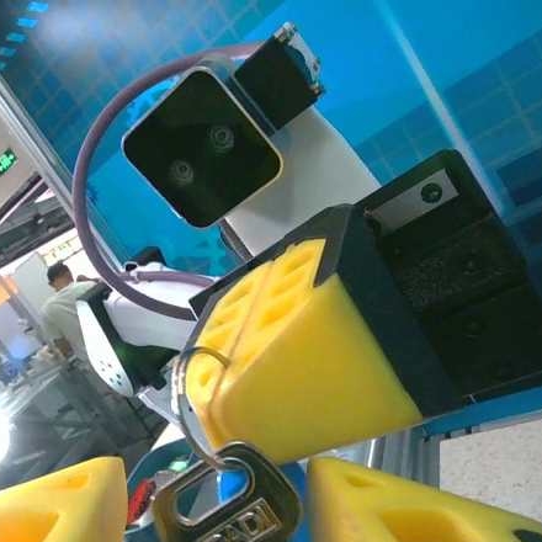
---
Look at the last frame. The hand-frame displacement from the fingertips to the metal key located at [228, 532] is 0.2 cm to the right, 0.3 cm down and 1.0 cm back.
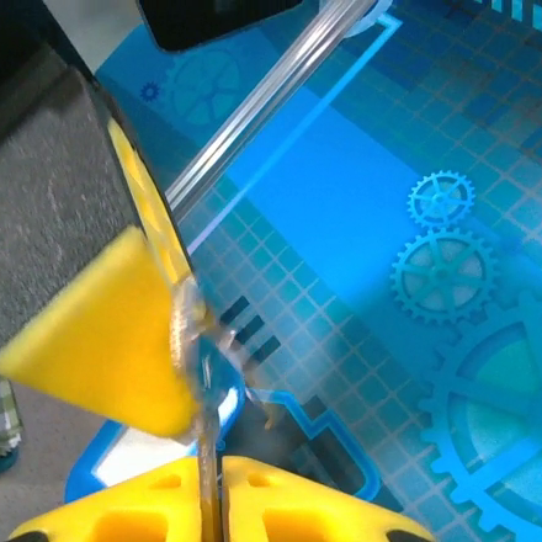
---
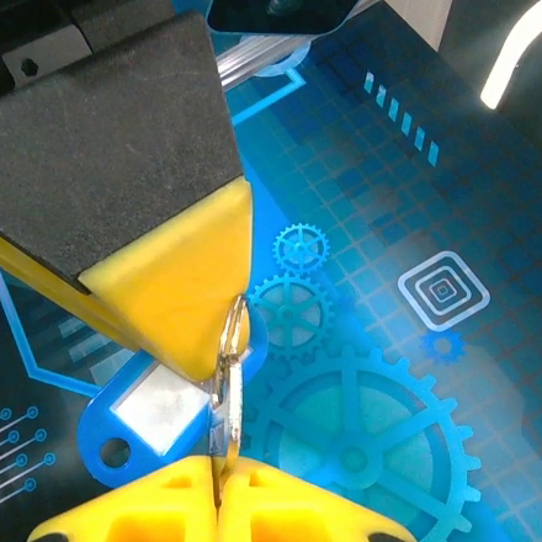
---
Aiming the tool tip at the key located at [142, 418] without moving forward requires 1.5 cm to the left and 0.8 cm up.
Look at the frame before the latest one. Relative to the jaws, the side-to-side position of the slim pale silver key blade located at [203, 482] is 0.2 cm to the left.
